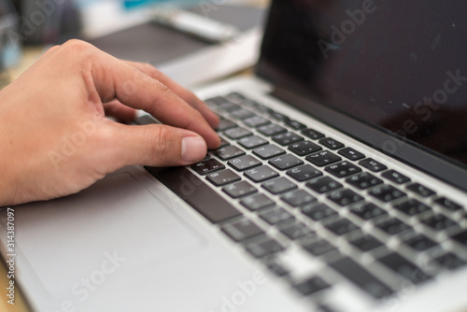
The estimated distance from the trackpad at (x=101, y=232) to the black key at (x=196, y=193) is 62 millimeters.
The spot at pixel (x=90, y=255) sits 377 millimeters from the camera.
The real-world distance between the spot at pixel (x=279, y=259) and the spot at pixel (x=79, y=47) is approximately 200 millimeters.
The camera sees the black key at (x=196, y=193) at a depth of 419 millimeters.
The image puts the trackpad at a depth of 392 millimeters.
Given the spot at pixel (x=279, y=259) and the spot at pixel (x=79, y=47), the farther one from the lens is the spot at pixel (x=79, y=47).
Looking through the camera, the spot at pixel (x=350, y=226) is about 371 millimeters away.
